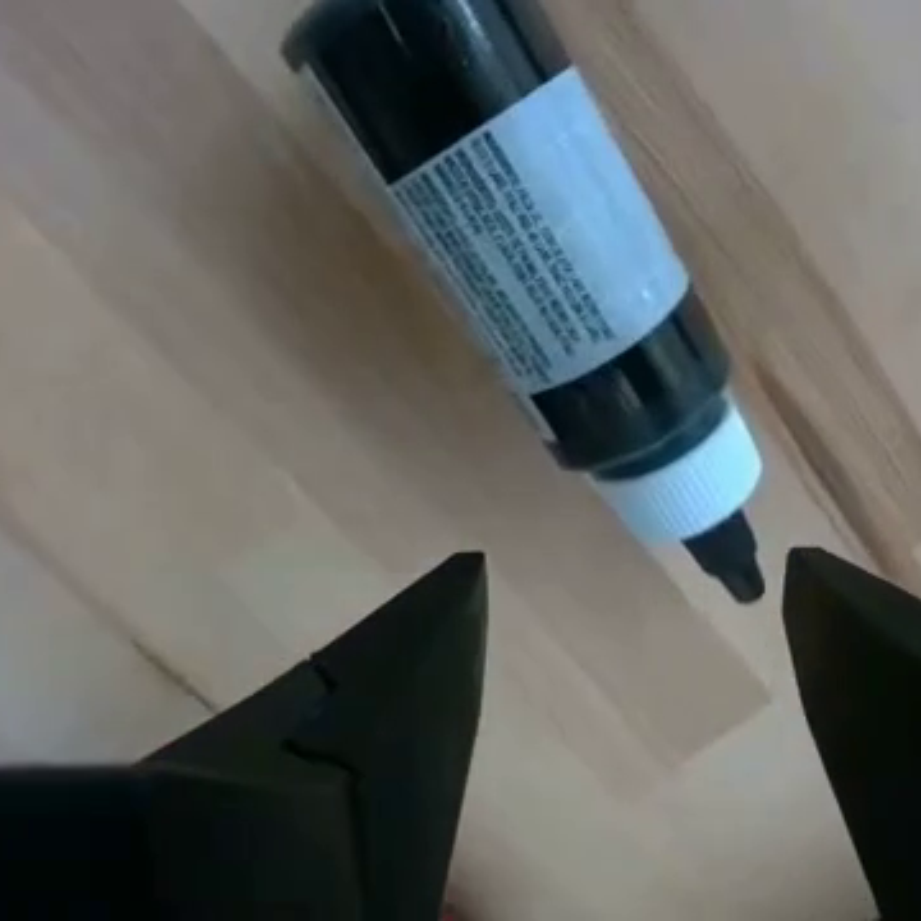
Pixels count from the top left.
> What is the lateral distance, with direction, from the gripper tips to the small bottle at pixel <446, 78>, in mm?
Close to 27 mm left.
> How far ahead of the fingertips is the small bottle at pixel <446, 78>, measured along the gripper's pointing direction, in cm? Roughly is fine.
Around 2 cm forward.
